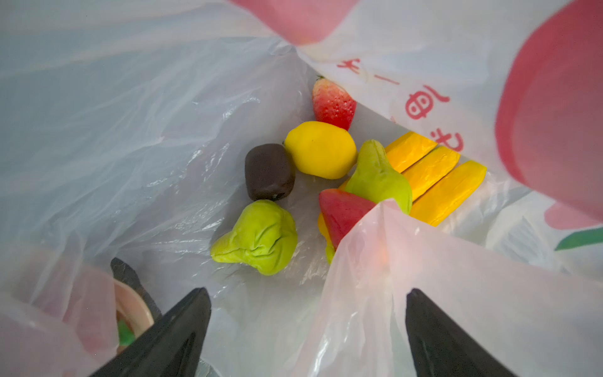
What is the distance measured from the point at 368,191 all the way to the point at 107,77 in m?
0.326

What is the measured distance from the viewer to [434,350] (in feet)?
0.245

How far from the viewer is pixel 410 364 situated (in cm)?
18.8

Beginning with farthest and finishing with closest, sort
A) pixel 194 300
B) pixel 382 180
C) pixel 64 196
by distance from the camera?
pixel 64 196 → pixel 382 180 → pixel 194 300

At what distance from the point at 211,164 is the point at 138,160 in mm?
79

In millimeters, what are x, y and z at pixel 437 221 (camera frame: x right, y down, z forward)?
(147, 41, 235)

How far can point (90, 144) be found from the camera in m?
0.235

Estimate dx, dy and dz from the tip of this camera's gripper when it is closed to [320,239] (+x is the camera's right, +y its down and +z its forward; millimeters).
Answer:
(20, 15, 169)

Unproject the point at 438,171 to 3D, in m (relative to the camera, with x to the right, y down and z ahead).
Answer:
(0.149, -0.012, 0.236)

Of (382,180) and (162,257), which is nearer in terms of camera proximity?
(382,180)

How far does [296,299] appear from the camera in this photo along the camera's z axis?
24.6 cm

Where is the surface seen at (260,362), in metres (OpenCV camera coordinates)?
(-0.048, 0.182, 0.227)

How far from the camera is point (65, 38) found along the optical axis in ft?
0.828

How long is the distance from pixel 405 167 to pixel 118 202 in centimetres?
32.1

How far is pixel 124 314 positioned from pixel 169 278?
4.9cm

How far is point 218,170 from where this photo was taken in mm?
256

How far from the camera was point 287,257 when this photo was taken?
0.211m

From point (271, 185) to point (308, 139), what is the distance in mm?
61

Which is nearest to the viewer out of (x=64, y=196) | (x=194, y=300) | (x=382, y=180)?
(x=194, y=300)

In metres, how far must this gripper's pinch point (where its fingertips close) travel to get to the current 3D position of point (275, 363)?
0.193

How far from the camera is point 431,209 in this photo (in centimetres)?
23.5

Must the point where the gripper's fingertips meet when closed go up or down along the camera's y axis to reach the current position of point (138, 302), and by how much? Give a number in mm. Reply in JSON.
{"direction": "down", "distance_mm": 43}

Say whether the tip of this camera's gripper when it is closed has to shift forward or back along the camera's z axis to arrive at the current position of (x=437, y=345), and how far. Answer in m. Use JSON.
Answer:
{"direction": "back", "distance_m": 0.023}

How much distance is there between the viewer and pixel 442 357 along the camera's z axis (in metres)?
0.070

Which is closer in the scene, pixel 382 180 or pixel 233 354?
pixel 382 180

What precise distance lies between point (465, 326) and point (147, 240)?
0.999ft
